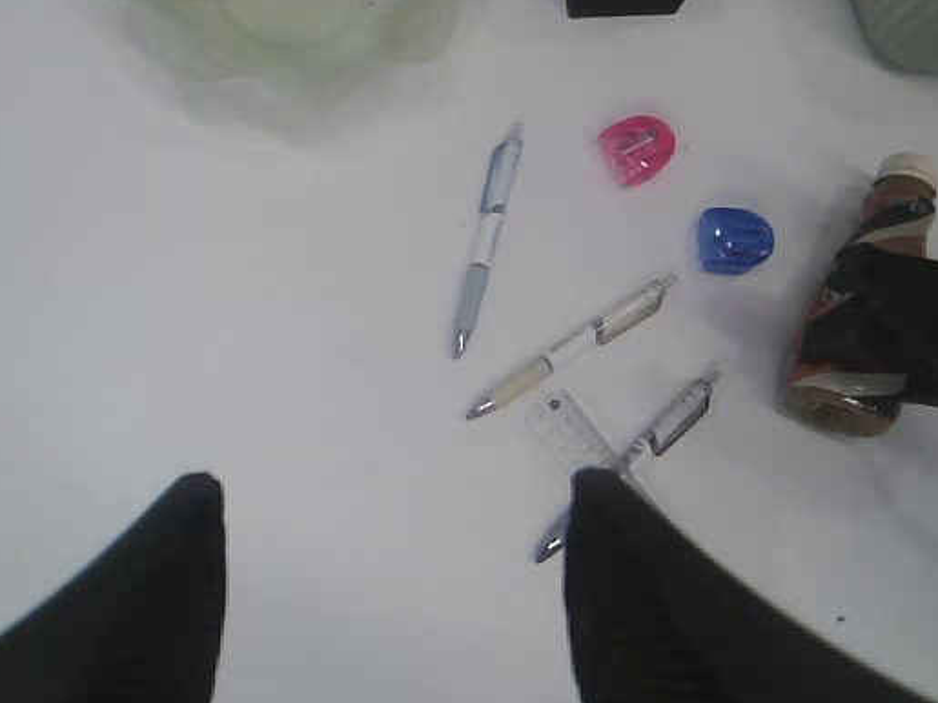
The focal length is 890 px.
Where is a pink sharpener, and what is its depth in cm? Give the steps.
Location: (640, 146)
Opposite edges: (611, 163), (672, 130)
Size in the image = sqrt((672 - 611)^2 + (163 - 130)^2) = 69 px
True size: about 3.9 cm
Distance from the camera = focal length * true size / size in the image = 890 * 3.9 / 69 = 50.3 cm
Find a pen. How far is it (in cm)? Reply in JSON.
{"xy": [501, 166], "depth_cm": 52.2}
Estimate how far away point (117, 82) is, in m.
0.523
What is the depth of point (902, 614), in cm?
48.3
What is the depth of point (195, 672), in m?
0.105
